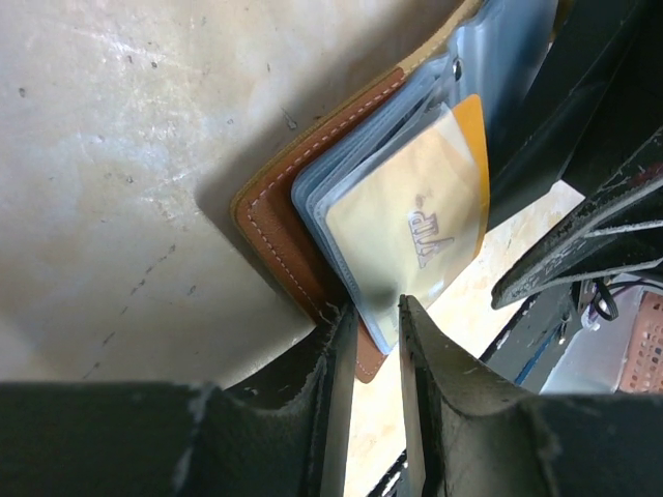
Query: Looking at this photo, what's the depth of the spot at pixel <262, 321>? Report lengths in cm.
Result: 12.9 cm
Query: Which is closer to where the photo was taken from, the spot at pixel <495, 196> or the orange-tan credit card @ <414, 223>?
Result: the orange-tan credit card @ <414, 223>
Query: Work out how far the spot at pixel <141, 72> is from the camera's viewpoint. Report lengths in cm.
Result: 8.9 cm
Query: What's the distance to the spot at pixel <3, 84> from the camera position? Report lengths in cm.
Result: 7.6 cm
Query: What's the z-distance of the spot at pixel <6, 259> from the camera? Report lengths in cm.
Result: 8.3 cm
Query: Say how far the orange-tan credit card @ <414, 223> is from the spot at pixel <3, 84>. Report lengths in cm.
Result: 9.7 cm
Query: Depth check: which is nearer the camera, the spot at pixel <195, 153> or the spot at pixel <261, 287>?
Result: the spot at pixel <195, 153>
